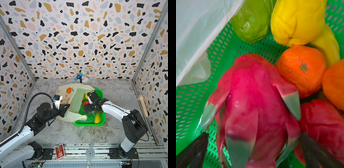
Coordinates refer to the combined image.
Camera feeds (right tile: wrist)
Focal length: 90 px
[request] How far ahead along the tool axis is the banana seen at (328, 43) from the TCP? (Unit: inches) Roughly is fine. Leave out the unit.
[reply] 3
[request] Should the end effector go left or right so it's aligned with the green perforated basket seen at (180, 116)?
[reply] left
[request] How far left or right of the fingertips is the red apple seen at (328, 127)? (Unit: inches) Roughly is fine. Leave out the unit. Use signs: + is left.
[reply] -3
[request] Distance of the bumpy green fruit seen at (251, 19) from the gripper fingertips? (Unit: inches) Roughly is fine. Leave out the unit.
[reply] 5
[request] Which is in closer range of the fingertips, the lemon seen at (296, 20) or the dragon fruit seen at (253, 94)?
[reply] dragon fruit
